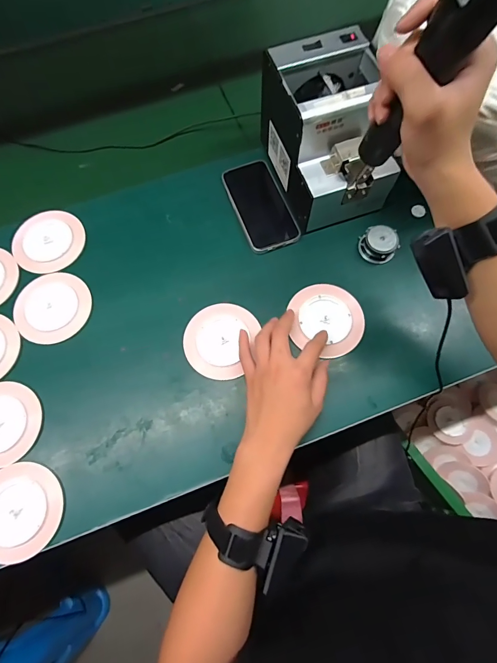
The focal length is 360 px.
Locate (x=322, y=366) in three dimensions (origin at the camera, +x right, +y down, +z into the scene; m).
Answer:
(0.088, 0.041, 0.429)

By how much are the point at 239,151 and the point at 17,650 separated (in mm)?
1038

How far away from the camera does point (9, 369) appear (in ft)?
1.513

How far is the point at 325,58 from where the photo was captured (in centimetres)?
43.8

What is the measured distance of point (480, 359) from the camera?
41.3 centimetres

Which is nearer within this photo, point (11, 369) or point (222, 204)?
point (11, 369)

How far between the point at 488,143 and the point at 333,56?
0.689 feet

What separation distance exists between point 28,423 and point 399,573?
425 millimetres

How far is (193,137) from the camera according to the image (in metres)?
0.605

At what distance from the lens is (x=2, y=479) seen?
41.3 centimetres

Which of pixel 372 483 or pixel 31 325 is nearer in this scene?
pixel 31 325

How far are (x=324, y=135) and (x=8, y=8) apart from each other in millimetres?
512

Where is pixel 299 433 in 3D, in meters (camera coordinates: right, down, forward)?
(0.054, 0.109, 0.383)

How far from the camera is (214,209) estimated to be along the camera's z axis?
54.2 centimetres

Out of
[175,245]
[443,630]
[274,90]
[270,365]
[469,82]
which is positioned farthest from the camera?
[175,245]

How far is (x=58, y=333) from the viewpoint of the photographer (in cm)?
47.5

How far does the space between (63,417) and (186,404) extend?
151 mm

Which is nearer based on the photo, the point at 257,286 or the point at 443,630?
the point at 443,630

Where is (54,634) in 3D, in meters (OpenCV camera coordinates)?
(-0.440, 0.687, 0.814)

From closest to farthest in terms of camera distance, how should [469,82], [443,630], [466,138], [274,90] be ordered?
1. [443,630]
2. [469,82]
3. [466,138]
4. [274,90]

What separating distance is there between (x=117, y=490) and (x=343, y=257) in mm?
423

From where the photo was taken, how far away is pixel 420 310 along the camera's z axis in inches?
18.58

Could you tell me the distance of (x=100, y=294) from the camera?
1.613ft
